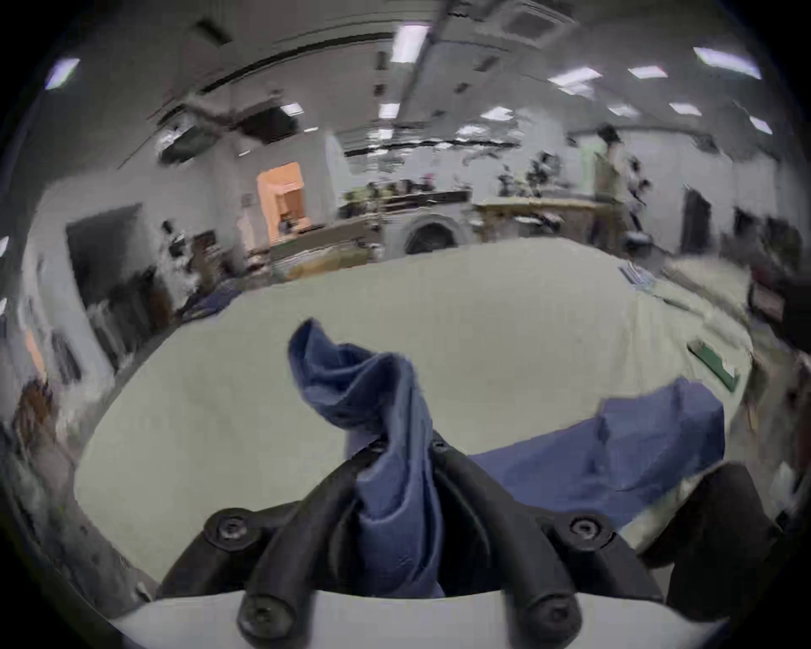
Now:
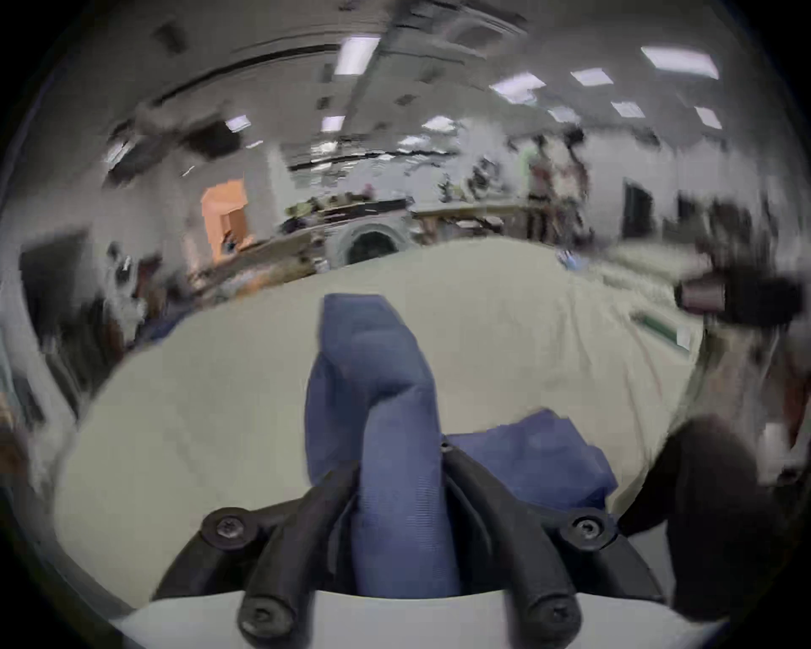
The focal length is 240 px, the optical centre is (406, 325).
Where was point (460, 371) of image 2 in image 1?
[514, 380]
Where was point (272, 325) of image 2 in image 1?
[328, 311]
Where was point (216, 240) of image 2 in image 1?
[273, 220]
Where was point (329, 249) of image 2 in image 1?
[387, 236]
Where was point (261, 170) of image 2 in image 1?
[317, 155]
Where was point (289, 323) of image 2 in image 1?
[346, 310]
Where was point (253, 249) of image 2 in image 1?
[309, 232]
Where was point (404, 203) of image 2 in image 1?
[464, 195]
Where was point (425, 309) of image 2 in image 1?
[483, 310]
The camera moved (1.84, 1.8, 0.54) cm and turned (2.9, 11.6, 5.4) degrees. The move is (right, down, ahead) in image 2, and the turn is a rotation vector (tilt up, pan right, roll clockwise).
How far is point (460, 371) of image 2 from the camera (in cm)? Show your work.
In image 1: (514, 380)
Lens distortion: too large to triangulate
Depth ≈ 33.9 cm
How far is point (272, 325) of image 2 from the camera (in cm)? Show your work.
In image 1: (328, 311)
Lens distortion: too large to triangulate
Depth ≈ 58.5 cm
